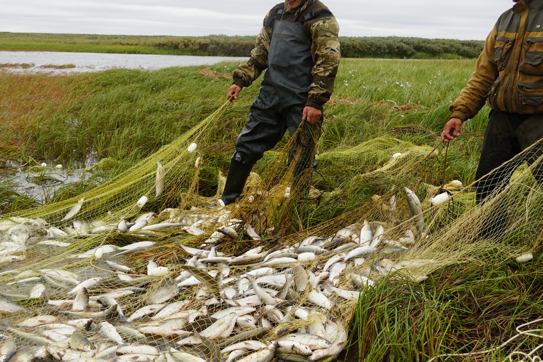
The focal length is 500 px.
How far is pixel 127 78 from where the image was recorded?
574 inches

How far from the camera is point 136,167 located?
5.53 meters

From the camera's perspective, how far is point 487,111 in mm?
7910

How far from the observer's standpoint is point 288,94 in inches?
181

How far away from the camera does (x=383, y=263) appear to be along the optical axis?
3667mm

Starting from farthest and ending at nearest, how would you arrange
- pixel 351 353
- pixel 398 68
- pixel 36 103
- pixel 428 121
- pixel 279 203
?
pixel 398 68
pixel 36 103
pixel 428 121
pixel 279 203
pixel 351 353

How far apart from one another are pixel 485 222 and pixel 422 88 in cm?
761

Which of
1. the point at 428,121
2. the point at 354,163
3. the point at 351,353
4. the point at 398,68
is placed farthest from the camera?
the point at 398,68

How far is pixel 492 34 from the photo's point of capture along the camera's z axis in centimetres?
382

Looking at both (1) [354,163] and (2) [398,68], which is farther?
(2) [398,68]

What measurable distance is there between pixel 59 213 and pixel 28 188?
1.59 meters

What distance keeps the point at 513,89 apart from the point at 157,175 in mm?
3149

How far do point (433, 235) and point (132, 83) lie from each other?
11458mm

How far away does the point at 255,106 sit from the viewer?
15.9ft

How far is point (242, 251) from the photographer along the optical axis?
169 inches

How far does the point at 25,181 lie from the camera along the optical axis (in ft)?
21.9

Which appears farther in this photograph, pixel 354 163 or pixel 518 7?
pixel 354 163

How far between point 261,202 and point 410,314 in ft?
5.73

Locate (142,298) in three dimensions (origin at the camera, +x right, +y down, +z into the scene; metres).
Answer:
(-0.91, 0.84, 3.44)

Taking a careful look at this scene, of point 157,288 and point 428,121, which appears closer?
point 157,288

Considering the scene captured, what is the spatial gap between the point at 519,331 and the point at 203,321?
1844 mm

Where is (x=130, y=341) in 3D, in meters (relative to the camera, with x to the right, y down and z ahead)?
(-0.87, 1.00, 3.00)

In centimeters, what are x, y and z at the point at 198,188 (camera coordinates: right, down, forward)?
(-91, 9, 606)
